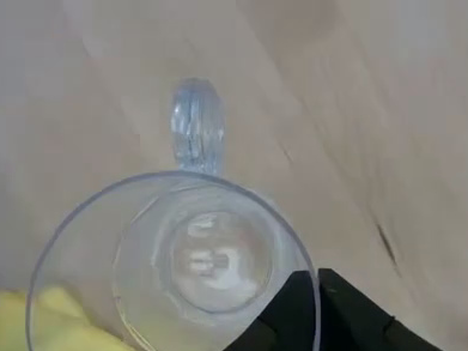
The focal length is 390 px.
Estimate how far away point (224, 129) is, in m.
0.237
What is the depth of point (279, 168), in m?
0.234
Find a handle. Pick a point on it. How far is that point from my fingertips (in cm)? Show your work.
Where the fingertips would meet: pixel (313, 287), depth: about 11.0 cm
Handle: pixel (196, 114), depth: about 23.9 cm
Forward = object depth - fingertip depth = 23.9 - 11.0 = 12.9 cm
Right of the fingertips: about -6.0 cm
Down from the fingertips: about -8.4 cm
Distance = sqrt(forward^2 + right^2 + down^2) = sqrt(12.9^2 + (-6.0)^2 + (-8.4)^2) = 16.5 cm
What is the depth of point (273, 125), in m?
0.232
